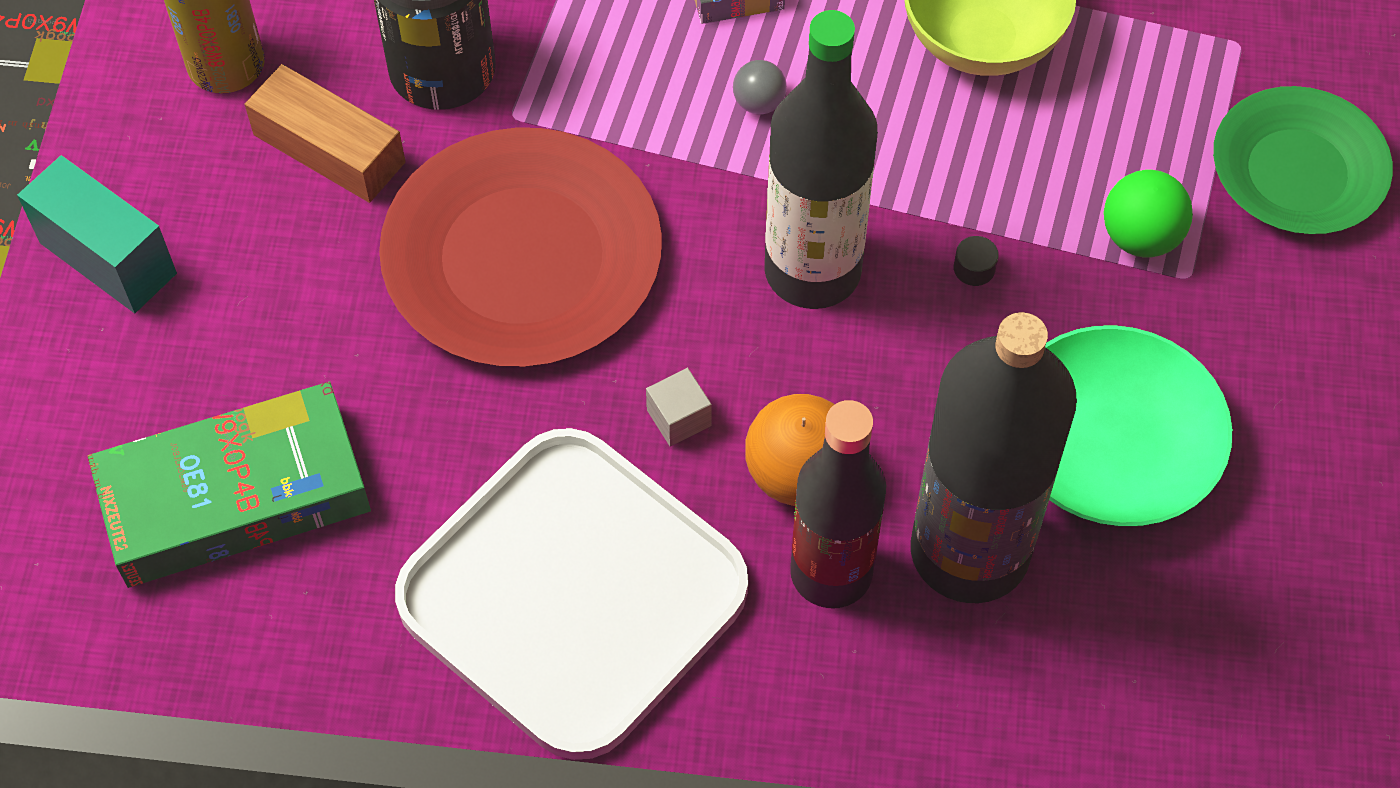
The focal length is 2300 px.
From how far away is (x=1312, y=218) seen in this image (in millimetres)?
1798

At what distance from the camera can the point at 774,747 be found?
1.602 m

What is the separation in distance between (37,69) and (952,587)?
174.8 centimetres

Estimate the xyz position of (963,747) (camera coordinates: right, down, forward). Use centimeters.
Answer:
(18.4, 24.6, 160.2)

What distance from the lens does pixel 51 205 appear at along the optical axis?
5.696 ft

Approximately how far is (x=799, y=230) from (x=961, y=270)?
0.524 ft

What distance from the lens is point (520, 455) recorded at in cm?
169.3

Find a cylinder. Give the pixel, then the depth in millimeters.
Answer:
(975, 260), 1766 millimeters

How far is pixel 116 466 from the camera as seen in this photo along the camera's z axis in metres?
1.661

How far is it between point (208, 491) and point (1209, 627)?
0.724m

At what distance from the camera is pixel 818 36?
1522 mm

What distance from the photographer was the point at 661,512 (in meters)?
1.685

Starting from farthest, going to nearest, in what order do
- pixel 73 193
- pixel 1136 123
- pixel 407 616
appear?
1. pixel 1136 123
2. pixel 73 193
3. pixel 407 616

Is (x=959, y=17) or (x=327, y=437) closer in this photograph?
(x=327, y=437)

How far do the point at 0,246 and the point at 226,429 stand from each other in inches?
49.71

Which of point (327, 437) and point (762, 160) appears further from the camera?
point (762, 160)

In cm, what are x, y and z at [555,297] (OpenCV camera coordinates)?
(-11.1, -7.4, 177.2)

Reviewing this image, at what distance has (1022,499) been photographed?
1.510m
